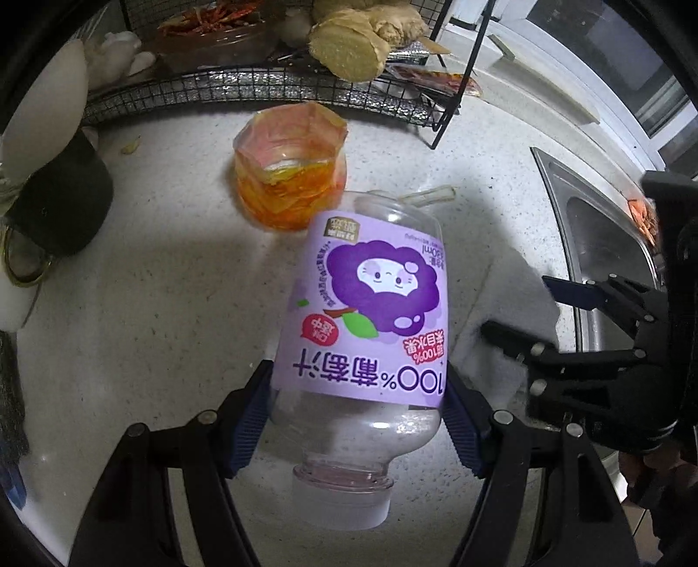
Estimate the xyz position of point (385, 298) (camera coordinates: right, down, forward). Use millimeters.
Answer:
(11, 2, 91)

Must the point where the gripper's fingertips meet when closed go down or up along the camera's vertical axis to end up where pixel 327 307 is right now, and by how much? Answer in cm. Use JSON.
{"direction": "up", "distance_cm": 3.0}

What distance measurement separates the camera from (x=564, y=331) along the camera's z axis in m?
0.172

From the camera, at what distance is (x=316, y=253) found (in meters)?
0.099

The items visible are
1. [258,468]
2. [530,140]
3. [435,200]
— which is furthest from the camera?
[530,140]

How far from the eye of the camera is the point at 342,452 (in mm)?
79

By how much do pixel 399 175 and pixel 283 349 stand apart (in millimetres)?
149

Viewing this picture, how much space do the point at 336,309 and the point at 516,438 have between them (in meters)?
0.073

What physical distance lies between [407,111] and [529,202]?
14.2cm

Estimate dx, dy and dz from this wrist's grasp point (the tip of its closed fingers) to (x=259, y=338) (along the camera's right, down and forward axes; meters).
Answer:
(-0.050, -0.010, 0.004)

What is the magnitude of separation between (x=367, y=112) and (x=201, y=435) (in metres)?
0.246

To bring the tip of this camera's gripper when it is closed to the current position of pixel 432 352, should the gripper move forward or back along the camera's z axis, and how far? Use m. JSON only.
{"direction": "back", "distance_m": 0.040}

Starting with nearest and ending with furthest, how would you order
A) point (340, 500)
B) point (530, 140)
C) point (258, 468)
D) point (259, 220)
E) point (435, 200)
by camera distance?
point (340, 500) → point (258, 468) → point (259, 220) → point (435, 200) → point (530, 140)

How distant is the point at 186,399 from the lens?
118 millimetres

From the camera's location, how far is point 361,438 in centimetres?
7.8

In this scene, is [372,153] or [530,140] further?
[530,140]

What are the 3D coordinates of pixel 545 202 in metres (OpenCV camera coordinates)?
(0.197, -0.092, 0.209)

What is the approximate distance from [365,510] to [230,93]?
0.262 meters

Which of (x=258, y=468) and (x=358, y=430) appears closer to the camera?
(x=358, y=430)

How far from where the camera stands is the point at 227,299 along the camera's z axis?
13.7 centimetres

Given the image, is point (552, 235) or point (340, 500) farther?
point (552, 235)

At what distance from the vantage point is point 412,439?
0.082m

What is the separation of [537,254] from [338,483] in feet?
0.721

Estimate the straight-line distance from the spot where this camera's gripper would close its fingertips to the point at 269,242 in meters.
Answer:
0.083

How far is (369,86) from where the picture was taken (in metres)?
0.149

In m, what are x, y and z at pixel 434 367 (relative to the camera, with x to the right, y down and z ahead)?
(0.029, 0.027, 0.089)

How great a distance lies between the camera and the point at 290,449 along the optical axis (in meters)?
0.122
